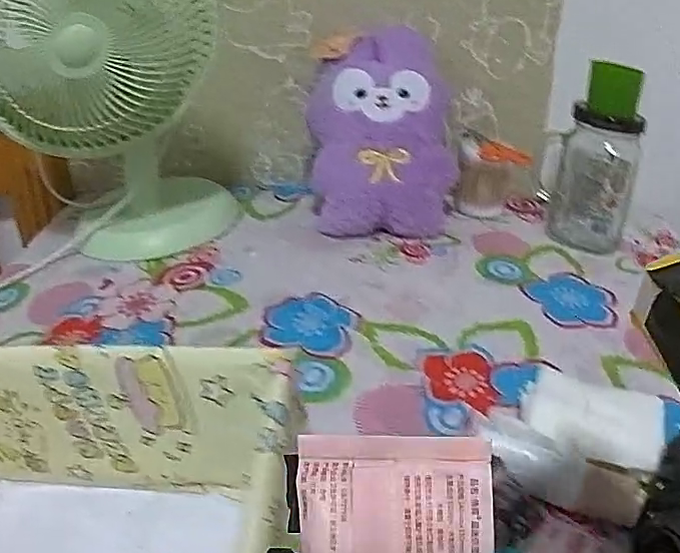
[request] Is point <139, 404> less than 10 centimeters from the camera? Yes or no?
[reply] No
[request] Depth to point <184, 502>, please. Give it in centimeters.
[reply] 29.8
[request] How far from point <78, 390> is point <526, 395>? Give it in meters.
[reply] 0.252
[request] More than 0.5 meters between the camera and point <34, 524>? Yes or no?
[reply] No
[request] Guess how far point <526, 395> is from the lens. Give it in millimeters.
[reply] 354
